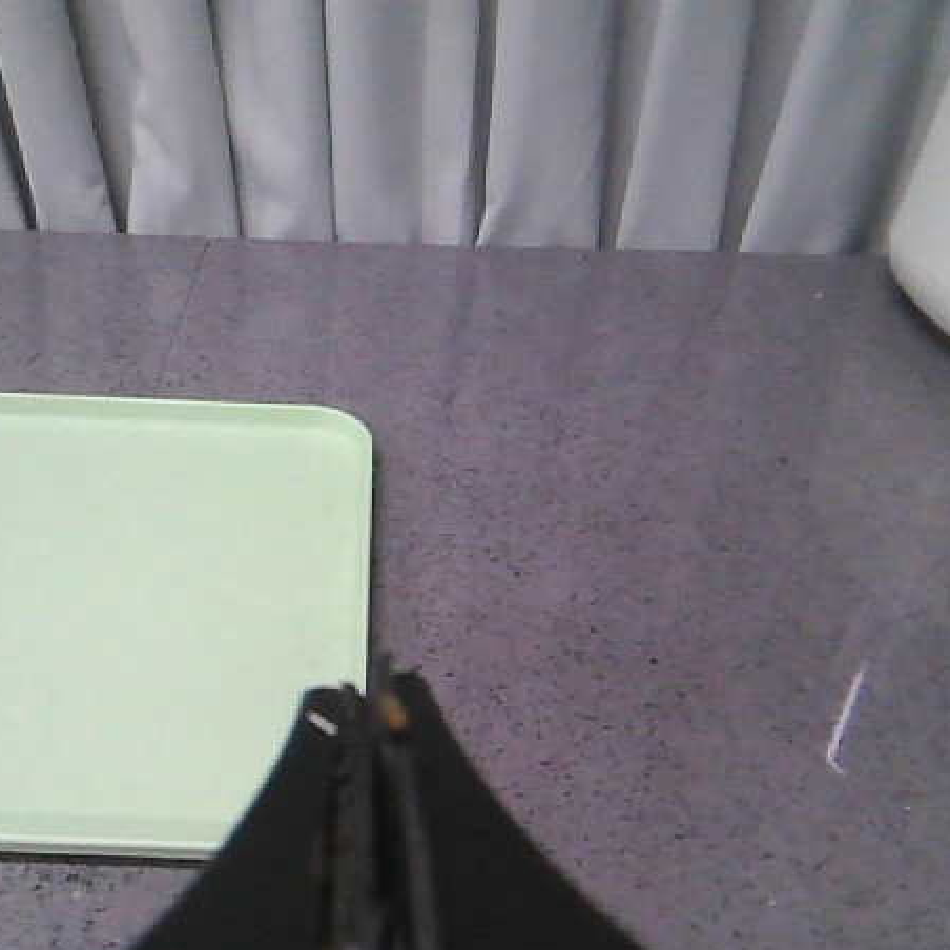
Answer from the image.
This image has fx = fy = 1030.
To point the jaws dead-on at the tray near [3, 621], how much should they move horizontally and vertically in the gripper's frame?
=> Left: 0.144 m, down: 0.128 m
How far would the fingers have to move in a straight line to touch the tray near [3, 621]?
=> About 0.333 m
